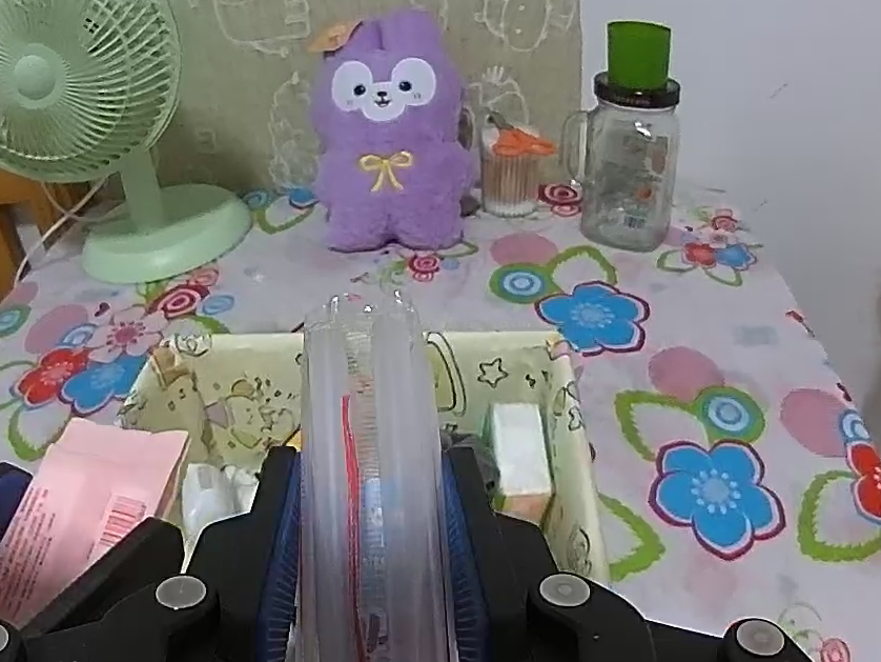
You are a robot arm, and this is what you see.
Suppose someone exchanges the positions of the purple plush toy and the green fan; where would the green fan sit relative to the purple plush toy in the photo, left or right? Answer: right
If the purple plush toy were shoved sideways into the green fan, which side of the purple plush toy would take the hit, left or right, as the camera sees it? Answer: left
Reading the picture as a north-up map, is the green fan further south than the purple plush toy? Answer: no
